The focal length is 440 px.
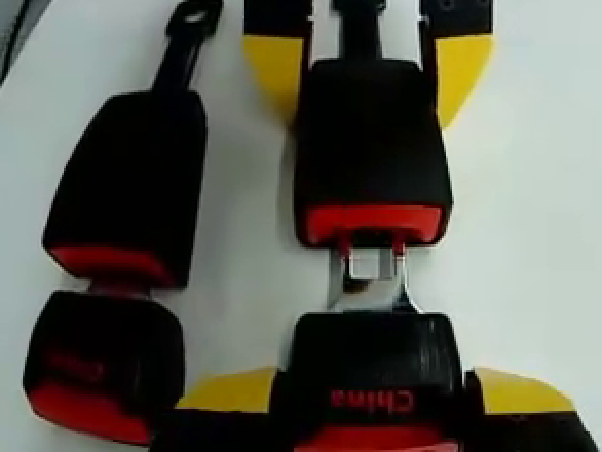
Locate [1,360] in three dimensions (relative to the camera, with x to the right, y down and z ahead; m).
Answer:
(-0.129, 0.059, 0.147)

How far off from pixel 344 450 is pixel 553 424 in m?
0.055

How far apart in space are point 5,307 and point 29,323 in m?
0.017

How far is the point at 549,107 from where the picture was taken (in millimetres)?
186

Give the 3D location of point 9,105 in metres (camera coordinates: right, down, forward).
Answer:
(-0.173, -0.065, 0.207)

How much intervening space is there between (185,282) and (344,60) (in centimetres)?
10.3

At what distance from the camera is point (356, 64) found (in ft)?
0.526

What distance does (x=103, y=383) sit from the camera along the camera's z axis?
0.375 ft

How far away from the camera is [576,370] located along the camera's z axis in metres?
0.134

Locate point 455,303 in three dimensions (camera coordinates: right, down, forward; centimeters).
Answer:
(5.5, 2.9, 15.0)

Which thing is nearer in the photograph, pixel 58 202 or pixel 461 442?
pixel 461 442

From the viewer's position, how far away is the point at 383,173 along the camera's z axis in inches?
5.40

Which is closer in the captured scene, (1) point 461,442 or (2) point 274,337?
(1) point 461,442

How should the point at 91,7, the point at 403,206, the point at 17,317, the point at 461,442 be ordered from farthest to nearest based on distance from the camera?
the point at 91,7 > the point at 17,317 > the point at 403,206 > the point at 461,442

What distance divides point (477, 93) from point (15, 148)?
9.38 inches

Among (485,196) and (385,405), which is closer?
(385,405)

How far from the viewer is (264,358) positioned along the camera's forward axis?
0.146 meters

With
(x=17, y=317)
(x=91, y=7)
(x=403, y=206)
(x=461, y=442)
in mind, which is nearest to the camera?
(x=461, y=442)

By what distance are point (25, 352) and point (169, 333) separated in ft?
0.248

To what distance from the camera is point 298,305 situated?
0.153 metres

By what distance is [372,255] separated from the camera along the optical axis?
0.144 meters

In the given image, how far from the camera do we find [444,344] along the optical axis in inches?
4.79

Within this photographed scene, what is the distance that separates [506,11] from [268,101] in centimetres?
15.2
